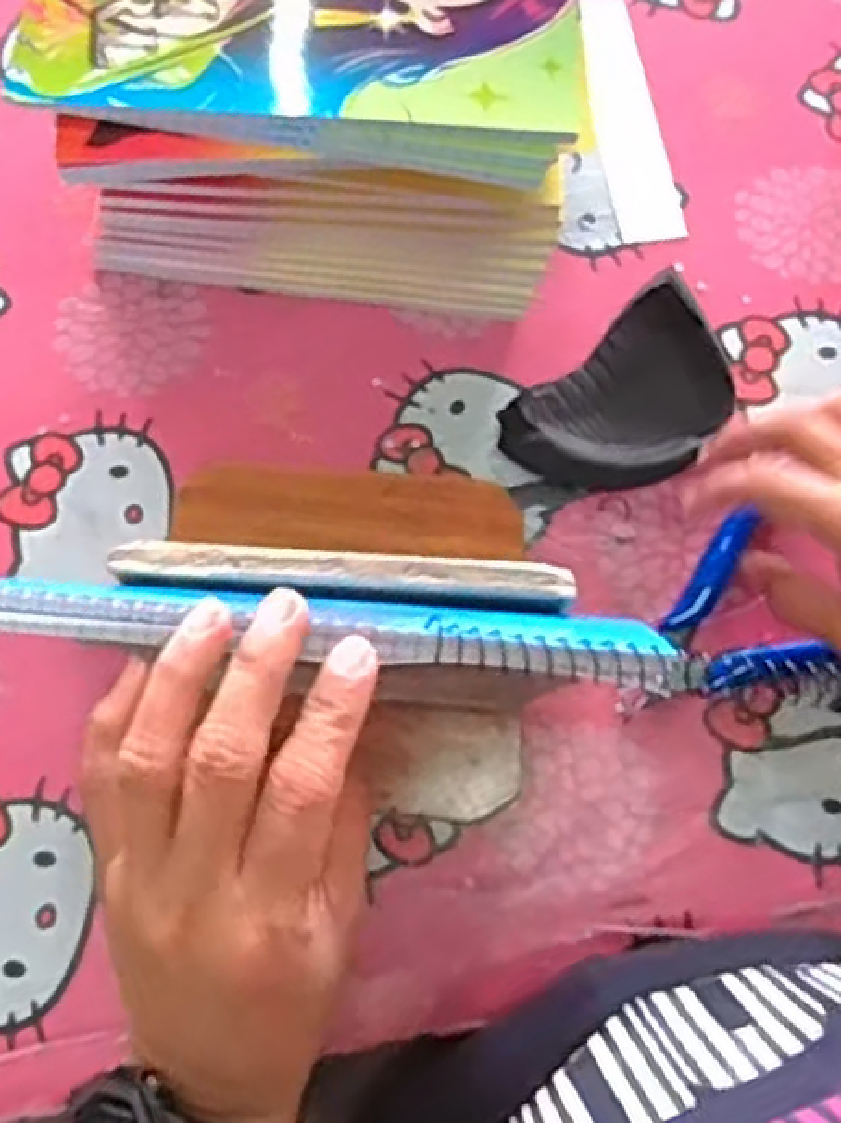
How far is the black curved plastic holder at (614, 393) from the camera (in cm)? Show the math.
Edge pixels: (509, 460), (697, 304)
True size ~ 10.5 cm
Size in the image = sqrt((697 - 509)**2 + (460 - 304)**2) = 244 px
Focal length ~ 1110 px
Distance = focal length * true size / size in the image = 1110 * 10.5 / 244 = 47.8 cm
